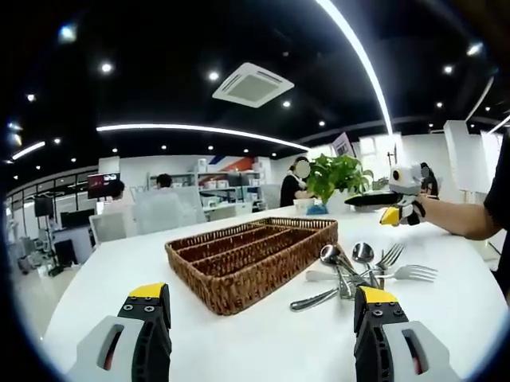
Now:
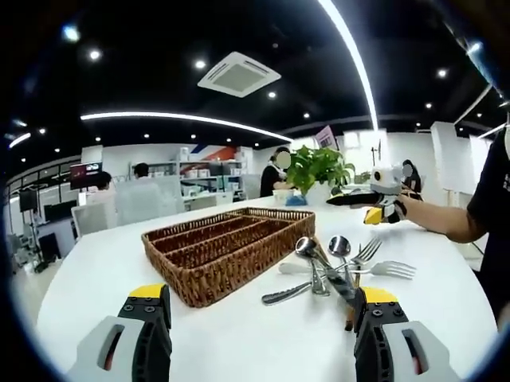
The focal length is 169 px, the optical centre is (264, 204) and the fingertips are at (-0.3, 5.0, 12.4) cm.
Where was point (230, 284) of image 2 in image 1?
[258, 292]
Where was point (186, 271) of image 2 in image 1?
[215, 280]
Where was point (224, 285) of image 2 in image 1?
[252, 293]
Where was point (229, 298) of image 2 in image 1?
[257, 306]
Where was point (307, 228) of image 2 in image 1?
[331, 236]
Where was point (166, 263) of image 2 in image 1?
[193, 271]
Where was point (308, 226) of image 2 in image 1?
[331, 234]
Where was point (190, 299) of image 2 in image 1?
[219, 307]
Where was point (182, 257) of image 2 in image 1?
[208, 266]
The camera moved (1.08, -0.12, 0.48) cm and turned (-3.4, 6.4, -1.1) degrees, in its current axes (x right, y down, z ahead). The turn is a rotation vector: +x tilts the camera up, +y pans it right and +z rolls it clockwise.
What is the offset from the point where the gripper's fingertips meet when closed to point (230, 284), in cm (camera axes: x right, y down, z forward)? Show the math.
In image 1: (258, 292)
Lens distortion: small
Corrected for the turn = (258, 292) rotated by (3.4, -6.4, 1.1) degrees = (238, 280)
Shift in x = 238 - 230 = 8 px, too small to triangulate
Estimated depth ≈ 18.6 cm
Right of the camera ≈ -4.1 cm
Down from the camera ≈ 9.7 cm
From the fingertips = (right, down, depth) - fingertips = (-4.1, 9.7, 18.6) - (-0.3, 5.0, 12.4) = (-3.8, 4.7, 6.2) cm
Between the fingers? no
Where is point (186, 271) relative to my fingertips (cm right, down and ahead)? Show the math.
In image 1: (215, 280)
Lens distortion: too large to triangulate
Estimated depth ≈ 15.0 cm
Right of the camera ≈ -8.0 cm
Down from the camera ≈ 6.9 cm
From the fingertips = (right, down, depth) - fingertips = (-8.0, 6.9, 15.0) - (-0.3, 5.0, 12.4) = (-7.7, 1.9, 2.6) cm
Between the fingers? no
